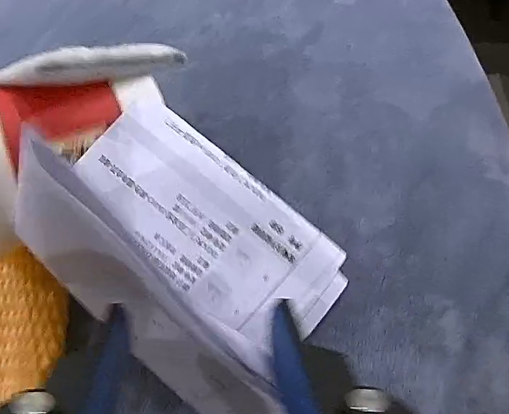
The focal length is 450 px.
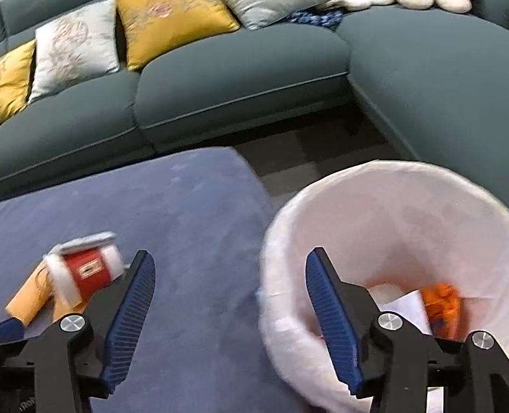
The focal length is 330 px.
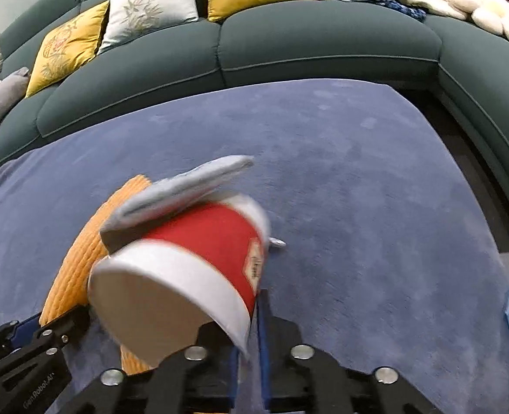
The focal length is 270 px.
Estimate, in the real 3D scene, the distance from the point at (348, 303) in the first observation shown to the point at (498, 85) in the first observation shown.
845 millimeters

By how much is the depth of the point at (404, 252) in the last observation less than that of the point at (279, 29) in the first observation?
108 millimeters

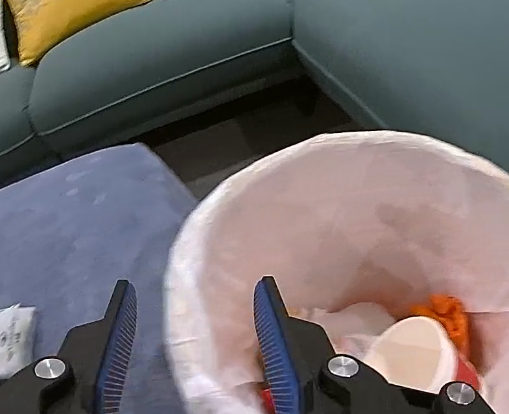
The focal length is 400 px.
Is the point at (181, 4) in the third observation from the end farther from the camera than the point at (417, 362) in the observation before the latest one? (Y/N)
Y

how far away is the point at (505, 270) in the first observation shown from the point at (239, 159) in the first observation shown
137 millimeters

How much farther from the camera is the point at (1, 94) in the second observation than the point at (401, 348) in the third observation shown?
931 millimeters

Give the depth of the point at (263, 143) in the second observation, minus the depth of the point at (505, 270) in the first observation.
1090 millimeters

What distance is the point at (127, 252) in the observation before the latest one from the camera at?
93 millimeters

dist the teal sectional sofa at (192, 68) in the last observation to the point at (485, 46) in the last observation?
644 millimeters

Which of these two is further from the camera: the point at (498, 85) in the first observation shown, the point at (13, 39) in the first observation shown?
the point at (498, 85) in the first observation shown

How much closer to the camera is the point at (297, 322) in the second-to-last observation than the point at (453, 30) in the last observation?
493 millimeters

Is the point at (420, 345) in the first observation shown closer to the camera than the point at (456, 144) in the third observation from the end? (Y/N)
Y

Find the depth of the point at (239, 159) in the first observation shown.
222 millimeters

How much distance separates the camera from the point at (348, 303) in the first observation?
179 millimeters

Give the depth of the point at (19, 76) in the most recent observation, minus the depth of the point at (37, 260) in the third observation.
731 millimeters

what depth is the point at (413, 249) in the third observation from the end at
386 millimeters

